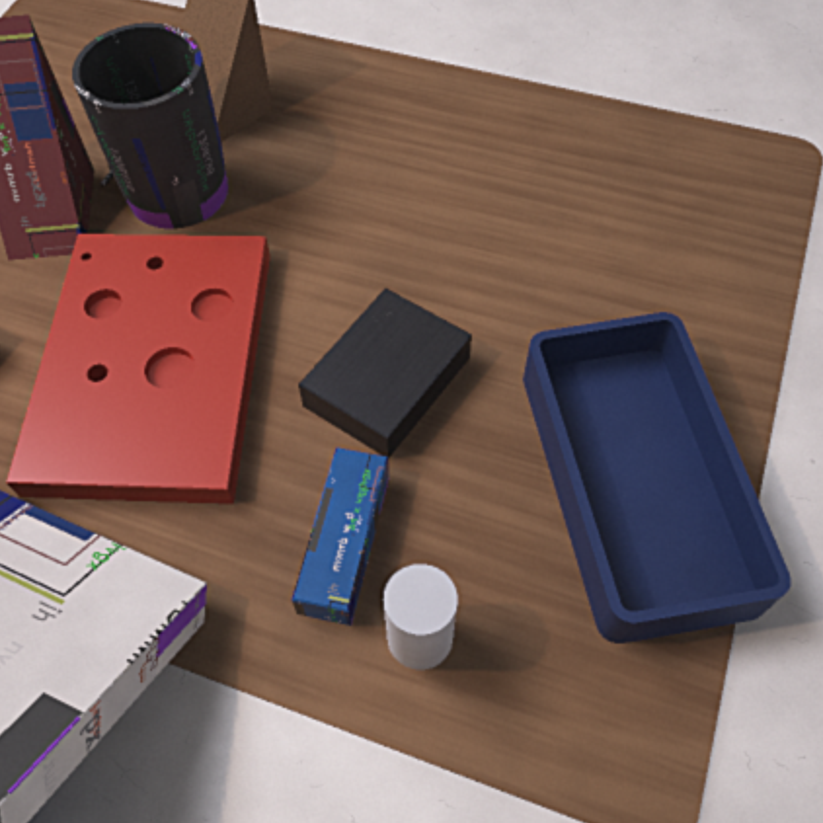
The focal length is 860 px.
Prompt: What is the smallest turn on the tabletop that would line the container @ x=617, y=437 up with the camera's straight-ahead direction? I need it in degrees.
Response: 10°

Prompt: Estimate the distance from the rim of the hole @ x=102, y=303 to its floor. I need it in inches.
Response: 0.3 inches

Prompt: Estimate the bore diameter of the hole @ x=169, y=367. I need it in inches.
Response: 1.0 inches

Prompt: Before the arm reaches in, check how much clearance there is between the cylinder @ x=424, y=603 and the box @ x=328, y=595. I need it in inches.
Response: 0.6 inches

